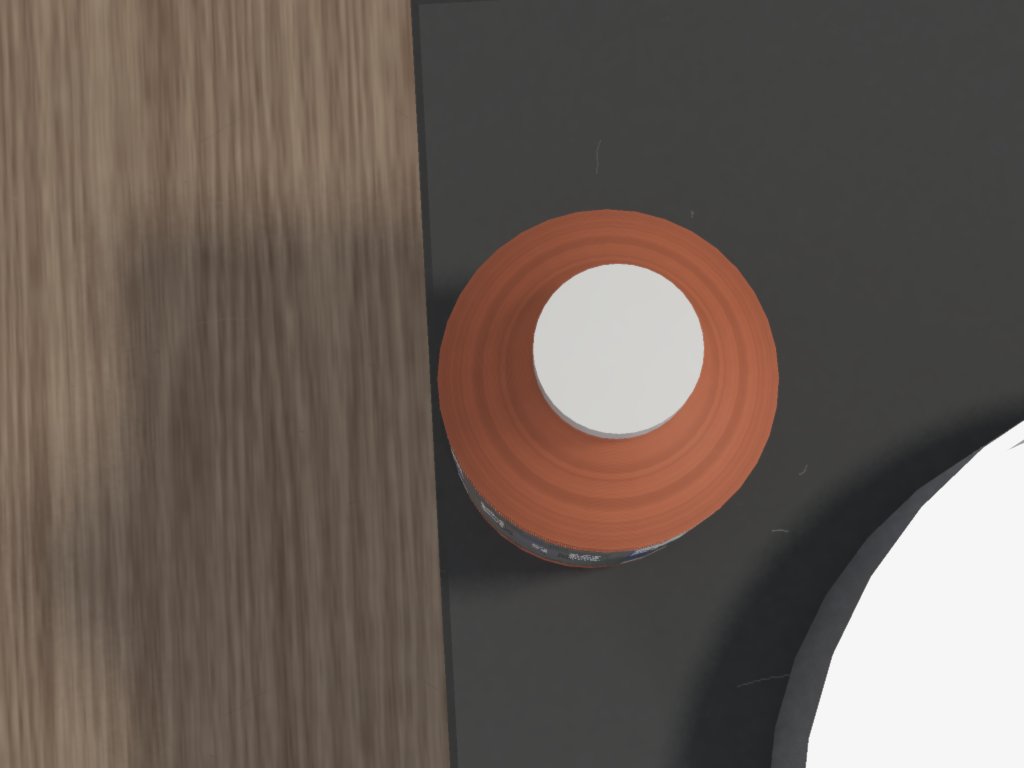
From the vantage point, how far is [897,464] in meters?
0.74

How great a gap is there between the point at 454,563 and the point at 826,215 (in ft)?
0.40

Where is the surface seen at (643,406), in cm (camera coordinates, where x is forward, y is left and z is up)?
(53.9, -2.3, -0.4)

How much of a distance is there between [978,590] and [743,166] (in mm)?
116

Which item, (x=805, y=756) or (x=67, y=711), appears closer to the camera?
(x=805, y=756)

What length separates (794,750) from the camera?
2.146 feet

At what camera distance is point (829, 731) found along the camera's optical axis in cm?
72.6

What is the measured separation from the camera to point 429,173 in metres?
0.74

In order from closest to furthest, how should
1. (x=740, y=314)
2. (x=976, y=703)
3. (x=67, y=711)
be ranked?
(x=740, y=314), (x=976, y=703), (x=67, y=711)

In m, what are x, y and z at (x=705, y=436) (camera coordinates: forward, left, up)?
(0.577, -0.036, -0.010)

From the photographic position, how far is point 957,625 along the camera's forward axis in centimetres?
72.8

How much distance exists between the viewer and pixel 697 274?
0.58 m

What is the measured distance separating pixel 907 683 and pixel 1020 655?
0.03 m

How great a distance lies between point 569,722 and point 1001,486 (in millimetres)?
117

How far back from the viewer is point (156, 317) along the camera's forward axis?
4.942 feet

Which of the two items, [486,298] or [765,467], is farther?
[765,467]

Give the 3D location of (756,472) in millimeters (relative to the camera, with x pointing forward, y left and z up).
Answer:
(736, -59, -21)

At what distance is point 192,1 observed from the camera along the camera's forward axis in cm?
152.0

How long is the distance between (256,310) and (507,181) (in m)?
0.78

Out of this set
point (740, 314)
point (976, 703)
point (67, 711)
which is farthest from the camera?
point (67, 711)

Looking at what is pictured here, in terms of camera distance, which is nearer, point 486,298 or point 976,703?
point 486,298

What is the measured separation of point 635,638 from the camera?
732mm

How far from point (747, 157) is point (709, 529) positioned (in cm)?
9.0
